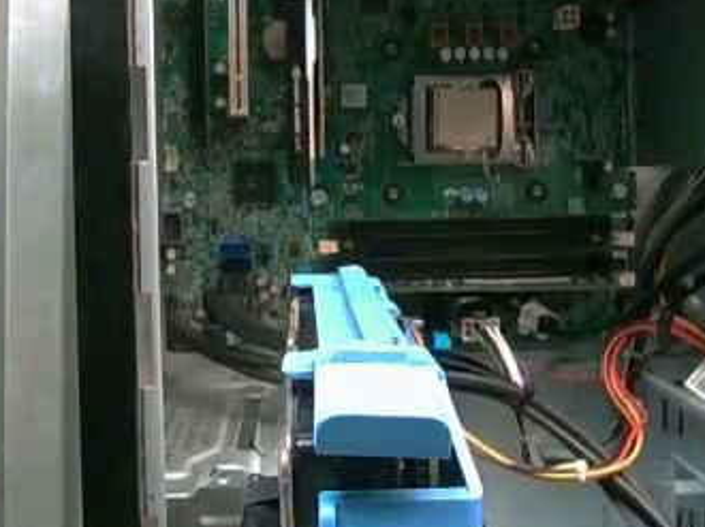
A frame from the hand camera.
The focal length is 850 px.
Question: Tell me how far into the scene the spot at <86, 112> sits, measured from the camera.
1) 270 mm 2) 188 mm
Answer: 1

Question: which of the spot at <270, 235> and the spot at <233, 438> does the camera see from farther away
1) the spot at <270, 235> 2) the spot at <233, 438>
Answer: 1

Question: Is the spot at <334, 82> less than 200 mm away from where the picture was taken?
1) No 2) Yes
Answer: 1

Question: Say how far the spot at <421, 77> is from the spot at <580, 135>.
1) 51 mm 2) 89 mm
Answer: 2

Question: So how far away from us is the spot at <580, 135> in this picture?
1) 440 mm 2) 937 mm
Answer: 1

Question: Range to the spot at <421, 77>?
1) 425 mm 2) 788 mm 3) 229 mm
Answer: 1

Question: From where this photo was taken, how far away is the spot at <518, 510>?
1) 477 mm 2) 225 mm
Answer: 1

